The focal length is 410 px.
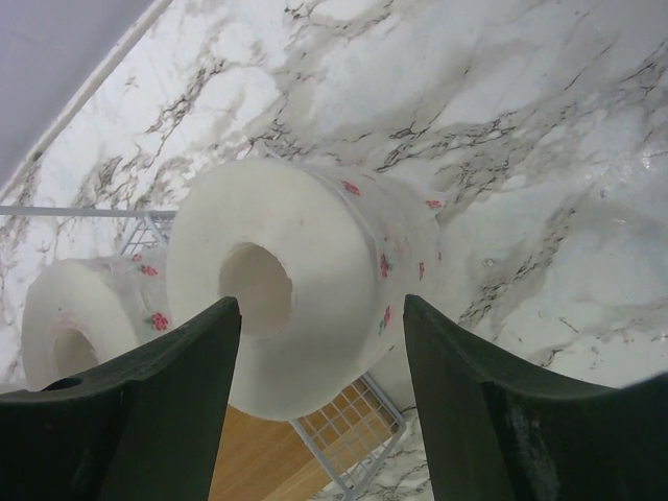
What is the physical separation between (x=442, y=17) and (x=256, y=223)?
0.558 feet

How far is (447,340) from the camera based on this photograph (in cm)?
9.8

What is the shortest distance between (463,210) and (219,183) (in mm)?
140

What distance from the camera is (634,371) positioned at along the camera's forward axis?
0.206 m

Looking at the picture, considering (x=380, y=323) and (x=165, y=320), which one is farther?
(x=165, y=320)

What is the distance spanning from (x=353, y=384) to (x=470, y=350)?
19.1 centimetres

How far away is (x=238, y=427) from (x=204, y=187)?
0.221m

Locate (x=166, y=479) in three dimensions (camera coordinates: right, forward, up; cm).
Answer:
(-3.6, 8.5, -4.8)

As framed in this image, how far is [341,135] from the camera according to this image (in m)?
0.270

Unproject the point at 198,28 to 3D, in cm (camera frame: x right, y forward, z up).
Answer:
(-10.8, 31.8, 17.6)

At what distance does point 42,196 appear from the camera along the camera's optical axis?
0.443 metres

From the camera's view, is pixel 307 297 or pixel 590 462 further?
pixel 307 297

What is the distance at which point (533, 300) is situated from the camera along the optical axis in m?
0.226

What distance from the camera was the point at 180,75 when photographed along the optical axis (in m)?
0.332

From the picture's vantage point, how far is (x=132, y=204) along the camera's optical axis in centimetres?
37.5

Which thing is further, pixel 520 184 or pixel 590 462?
pixel 520 184

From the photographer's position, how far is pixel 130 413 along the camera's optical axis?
7.1 centimetres

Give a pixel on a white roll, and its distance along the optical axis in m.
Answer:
(313,241), 0.152 m
